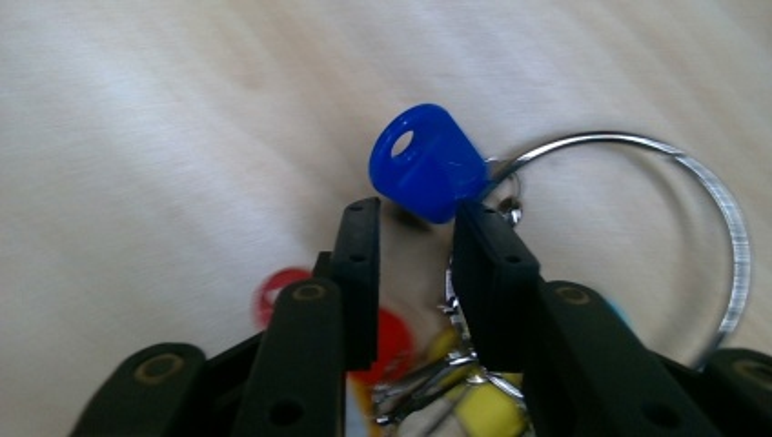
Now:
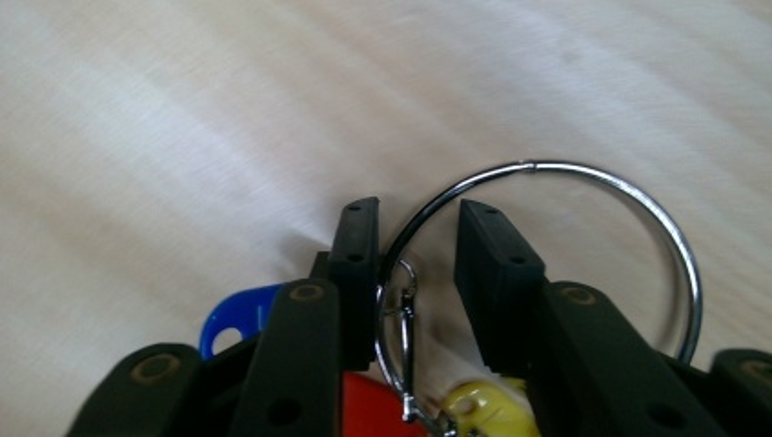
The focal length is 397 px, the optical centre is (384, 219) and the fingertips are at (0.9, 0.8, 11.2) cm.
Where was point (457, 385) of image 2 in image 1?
[441, 327]
